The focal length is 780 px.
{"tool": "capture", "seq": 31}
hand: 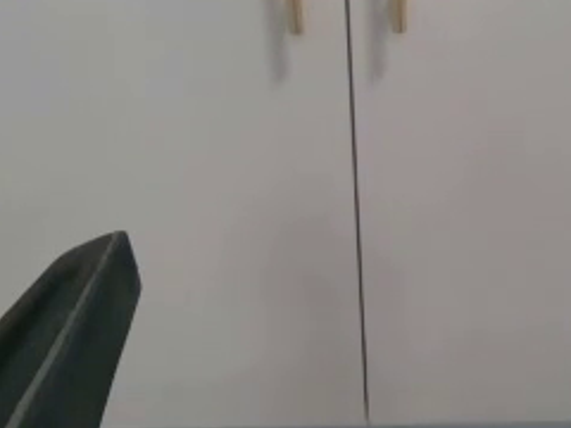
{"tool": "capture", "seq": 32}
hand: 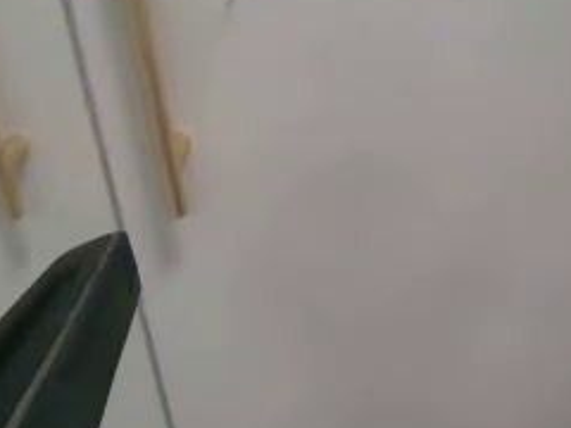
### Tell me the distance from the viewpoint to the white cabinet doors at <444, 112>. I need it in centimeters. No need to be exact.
About 36 cm

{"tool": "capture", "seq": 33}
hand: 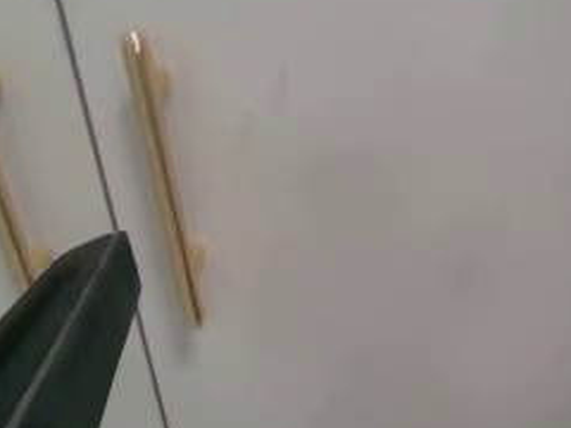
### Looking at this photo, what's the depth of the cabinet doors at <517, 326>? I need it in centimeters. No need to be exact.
About 40 cm

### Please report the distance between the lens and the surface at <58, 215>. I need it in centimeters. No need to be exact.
About 40 cm

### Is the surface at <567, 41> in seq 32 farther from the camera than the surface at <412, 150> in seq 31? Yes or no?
No

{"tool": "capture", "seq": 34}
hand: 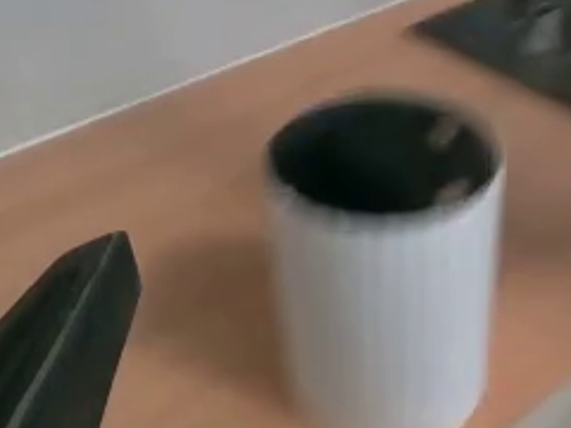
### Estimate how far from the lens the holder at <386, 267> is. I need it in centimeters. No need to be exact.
About 40 cm

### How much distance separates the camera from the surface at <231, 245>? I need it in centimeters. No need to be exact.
About 70 cm

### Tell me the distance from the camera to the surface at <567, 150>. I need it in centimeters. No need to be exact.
About 79 cm

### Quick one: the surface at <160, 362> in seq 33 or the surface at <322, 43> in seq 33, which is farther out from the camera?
The surface at <160, 362> in seq 33

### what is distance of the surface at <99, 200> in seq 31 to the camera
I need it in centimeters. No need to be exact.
About 75 cm

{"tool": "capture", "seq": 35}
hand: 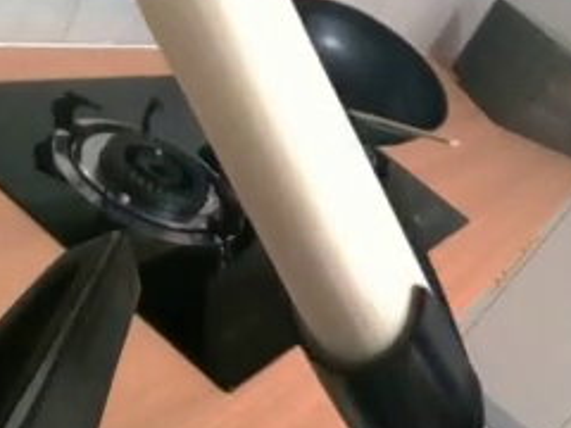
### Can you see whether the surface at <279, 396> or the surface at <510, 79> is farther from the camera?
The surface at <510, 79>

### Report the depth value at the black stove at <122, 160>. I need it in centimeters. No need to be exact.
About 75 cm

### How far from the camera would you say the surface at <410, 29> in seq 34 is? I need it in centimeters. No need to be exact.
About 103 cm

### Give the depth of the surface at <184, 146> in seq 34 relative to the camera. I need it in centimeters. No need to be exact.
About 85 cm

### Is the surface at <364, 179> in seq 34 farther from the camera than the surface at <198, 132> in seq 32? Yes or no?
Yes

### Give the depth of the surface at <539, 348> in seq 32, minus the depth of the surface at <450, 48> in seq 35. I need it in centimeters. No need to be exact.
-155 cm

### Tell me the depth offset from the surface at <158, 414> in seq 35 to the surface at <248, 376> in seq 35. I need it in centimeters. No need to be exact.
About 9 cm

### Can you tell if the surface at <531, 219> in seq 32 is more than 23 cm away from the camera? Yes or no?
Yes

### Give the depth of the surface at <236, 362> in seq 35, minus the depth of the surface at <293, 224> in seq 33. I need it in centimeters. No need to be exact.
29 cm

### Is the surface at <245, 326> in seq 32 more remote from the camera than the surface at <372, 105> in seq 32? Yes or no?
Yes

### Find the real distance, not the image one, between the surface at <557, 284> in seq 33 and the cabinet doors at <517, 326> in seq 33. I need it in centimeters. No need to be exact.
About 3 cm

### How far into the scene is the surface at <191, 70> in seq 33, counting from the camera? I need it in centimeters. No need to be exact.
About 35 cm

